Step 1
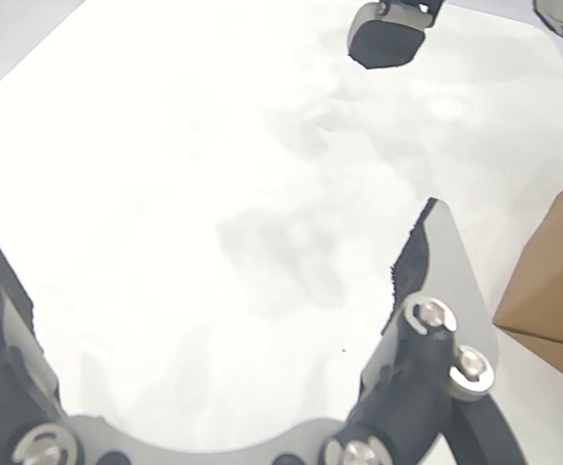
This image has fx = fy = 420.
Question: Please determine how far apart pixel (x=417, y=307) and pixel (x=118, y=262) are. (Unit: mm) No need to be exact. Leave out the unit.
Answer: 210

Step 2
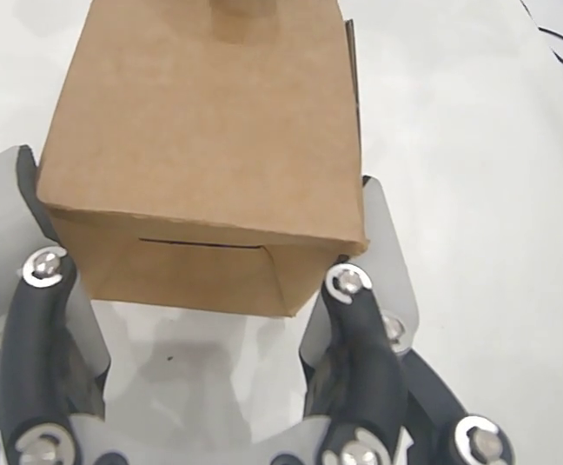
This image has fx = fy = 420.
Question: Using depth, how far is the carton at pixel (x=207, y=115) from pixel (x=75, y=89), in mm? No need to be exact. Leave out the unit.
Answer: 36

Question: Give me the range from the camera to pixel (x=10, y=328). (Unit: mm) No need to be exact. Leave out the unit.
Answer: 69

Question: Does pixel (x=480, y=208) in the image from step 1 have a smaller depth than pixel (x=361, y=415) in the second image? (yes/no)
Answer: no

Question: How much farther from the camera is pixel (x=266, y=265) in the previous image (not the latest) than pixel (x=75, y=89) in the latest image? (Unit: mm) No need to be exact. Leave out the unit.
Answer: 183

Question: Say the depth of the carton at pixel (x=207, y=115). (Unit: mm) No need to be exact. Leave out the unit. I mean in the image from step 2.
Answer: 104

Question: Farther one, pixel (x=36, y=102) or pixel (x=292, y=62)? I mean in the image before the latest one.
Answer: pixel (x=292, y=62)

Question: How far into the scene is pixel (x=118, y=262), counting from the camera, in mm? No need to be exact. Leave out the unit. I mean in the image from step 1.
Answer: 258

